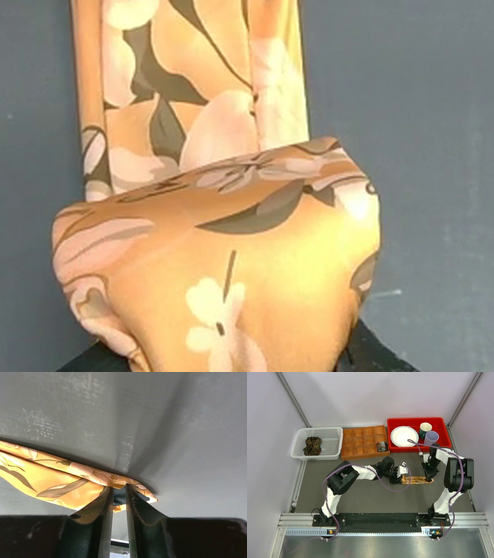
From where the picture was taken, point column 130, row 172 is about fifteen centimetres away.
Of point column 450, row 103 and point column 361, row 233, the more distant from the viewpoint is point column 450, row 103.
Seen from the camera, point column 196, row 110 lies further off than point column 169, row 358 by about six centimetres.
